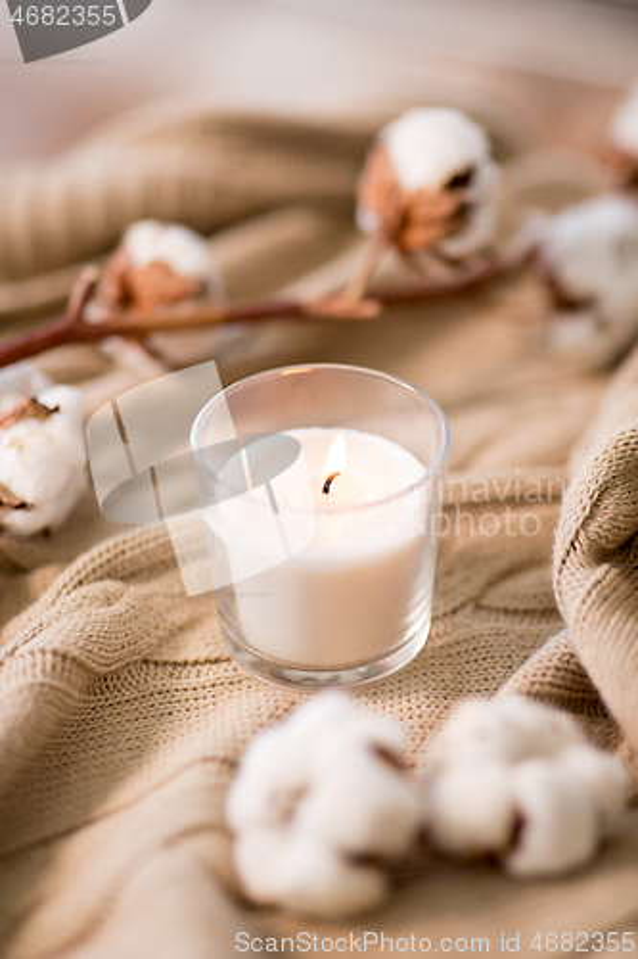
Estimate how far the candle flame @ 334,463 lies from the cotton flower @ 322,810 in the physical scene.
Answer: 0.119 m
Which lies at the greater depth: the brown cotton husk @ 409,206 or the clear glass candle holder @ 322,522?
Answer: the brown cotton husk
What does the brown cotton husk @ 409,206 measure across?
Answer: 0.038 m
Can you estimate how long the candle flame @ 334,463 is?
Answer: 0.017 m
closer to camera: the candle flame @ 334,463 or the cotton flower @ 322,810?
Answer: the cotton flower
